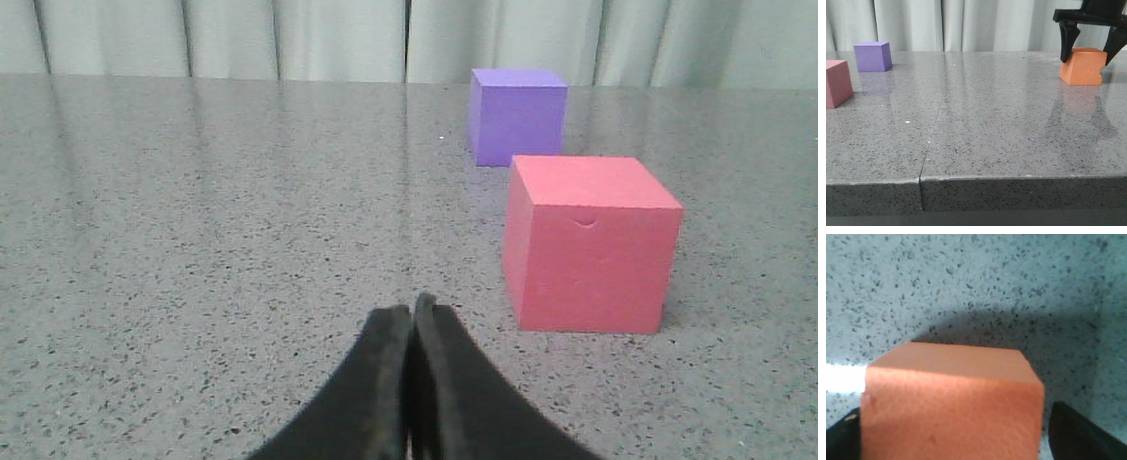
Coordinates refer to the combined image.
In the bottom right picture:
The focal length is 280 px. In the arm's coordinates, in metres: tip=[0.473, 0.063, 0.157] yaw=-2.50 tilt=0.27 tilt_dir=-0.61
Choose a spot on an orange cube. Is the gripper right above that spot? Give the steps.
Orange cube: at (952, 418)
Where the gripper would land: (965, 427)
Offset right in the picture: about -0.003 m
Offset up in the picture: about 0.011 m
Picture right, in the arm's axes = (cos(yaw), sin(yaw)) = (cos(-2.50), sin(-2.50)) = (-0.801, -0.598)
Picture up, in the arm's axes = (-sin(yaw), cos(yaw)) = (0.598, -0.801)
Move = offset right * picture right + offset up * picture up = -0.003 * (-0.801, -0.598) + 0.011 * (0.598, -0.801) = (0.009, -0.007) m
Target = tip + move = (0.473, 0.063) + (0.009, -0.007) = (0.482, 0.056) m
Length of the move = sqrt(0.009^2 + (-0.007)^2) = 0.011 m
Lined up (within 0.02 m)? 0.011 < 0.02, so yes
